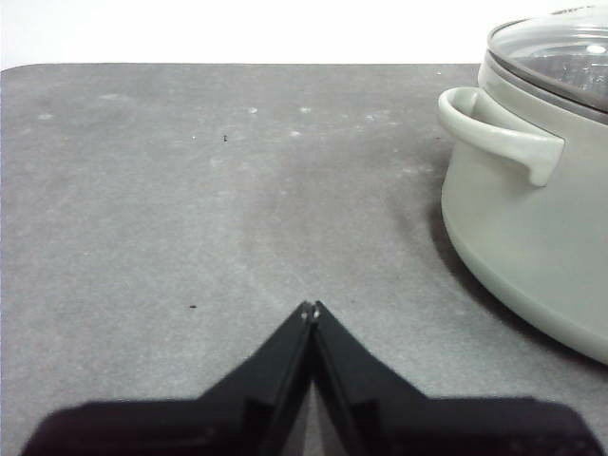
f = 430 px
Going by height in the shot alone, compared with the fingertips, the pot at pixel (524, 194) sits higher.
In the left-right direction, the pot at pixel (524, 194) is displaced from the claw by 10.6 centimeters right.
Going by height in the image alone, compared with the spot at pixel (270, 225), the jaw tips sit lower.
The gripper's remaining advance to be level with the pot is 10.5 centimeters.
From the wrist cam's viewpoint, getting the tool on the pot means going up.
